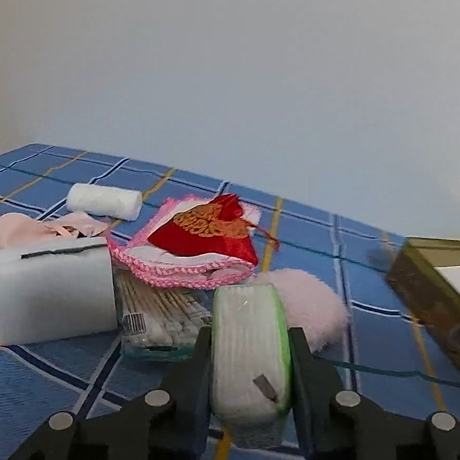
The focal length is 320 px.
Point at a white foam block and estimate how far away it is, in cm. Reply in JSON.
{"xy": [46, 296], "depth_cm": 17.2}
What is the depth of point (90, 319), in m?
0.194
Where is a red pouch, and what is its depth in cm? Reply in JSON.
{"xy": [208, 228], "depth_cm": 27.4}
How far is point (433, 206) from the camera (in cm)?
44.7
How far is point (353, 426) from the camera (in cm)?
6.8
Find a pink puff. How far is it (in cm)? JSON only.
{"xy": [312, 306], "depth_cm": 24.0}
